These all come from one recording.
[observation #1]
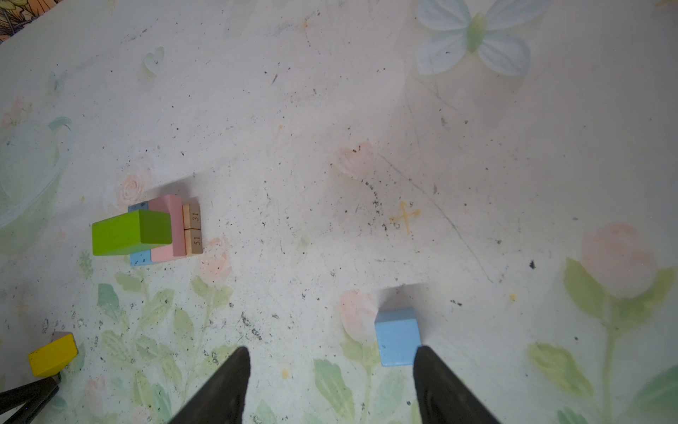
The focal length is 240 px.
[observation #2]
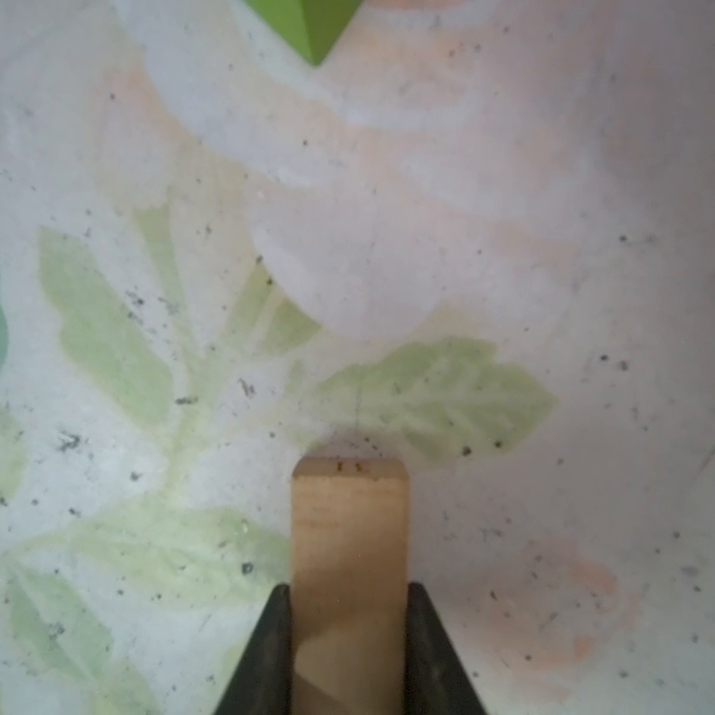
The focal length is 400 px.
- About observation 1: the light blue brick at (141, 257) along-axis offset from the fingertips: 14.2 centimeters.
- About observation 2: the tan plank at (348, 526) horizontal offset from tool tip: Right 0.1 centimeters.
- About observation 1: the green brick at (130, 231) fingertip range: 21.3 centimeters.
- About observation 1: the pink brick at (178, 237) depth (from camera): 24.0 centimeters.
